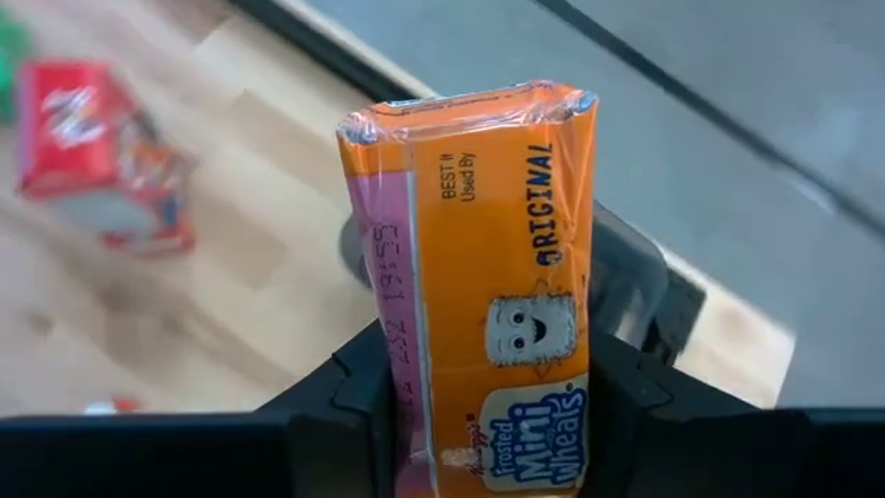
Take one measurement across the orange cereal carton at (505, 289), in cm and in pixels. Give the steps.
Physical size ≈ 3.3 cm
Edges: (375, 291), (587, 288)
Apparent size = √((587 - 375)² + (291 - 288)²) = 212 px
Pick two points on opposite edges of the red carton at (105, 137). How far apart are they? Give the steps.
Physical size ≈ 10.6 cm
Edges: (105, 65), (105, 244)
Apparent size = 244 - 65 = 179 px
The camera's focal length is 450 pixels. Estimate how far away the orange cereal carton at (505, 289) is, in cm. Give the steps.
Depth = focal length · physical size / apparent size = 450 · 3.3 / 212 = 7.0 cm
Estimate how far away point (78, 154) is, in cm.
21.4
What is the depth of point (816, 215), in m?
1.532
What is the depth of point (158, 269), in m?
0.327
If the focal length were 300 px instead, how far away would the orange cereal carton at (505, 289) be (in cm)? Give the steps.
Depth = focal length · physical size / apparent size = 300 · 3.3 / 212 = 4.7 cm
